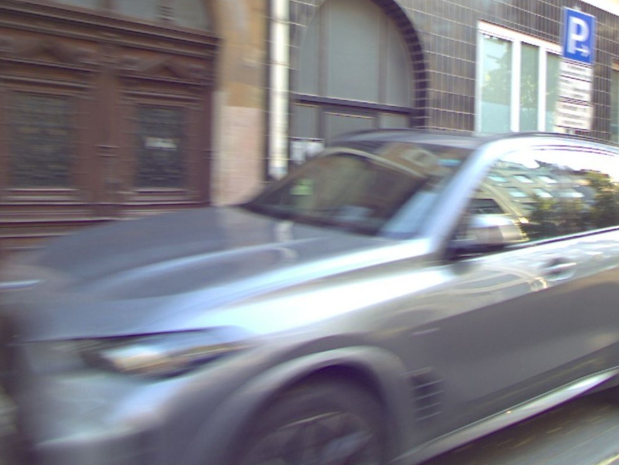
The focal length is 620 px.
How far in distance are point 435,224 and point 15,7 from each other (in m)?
4.51

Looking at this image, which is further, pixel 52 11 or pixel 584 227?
pixel 52 11

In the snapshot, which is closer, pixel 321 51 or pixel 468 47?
pixel 321 51

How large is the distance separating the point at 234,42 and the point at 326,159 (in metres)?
3.07

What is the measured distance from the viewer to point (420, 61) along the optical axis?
8.49 metres

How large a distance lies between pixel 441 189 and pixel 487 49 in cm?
717

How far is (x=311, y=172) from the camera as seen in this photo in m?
4.03

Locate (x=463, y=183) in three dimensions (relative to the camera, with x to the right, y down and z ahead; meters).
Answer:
(0.75, -0.23, 2.96)

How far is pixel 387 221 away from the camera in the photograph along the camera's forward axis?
116 inches

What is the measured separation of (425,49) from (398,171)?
14.1 feet

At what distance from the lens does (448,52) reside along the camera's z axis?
8.62m

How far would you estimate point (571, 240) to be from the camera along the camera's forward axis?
3324 mm

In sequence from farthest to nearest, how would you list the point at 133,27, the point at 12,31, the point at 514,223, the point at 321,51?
1. the point at 321,51
2. the point at 133,27
3. the point at 12,31
4. the point at 514,223

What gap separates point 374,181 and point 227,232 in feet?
6.75

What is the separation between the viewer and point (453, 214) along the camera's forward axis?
115 inches

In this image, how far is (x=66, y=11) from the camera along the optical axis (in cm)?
573

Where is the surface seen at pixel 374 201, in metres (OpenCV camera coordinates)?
(0.49, -0.22, 4.50)

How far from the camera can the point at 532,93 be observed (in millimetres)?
9988

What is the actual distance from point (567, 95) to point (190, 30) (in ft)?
14.5

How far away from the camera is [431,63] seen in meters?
8.45

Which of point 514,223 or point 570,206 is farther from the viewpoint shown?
point 570,206

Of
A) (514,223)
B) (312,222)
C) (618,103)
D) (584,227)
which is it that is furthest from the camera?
(618,103)

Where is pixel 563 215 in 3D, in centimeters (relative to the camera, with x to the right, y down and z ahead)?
(141, -9, 334)
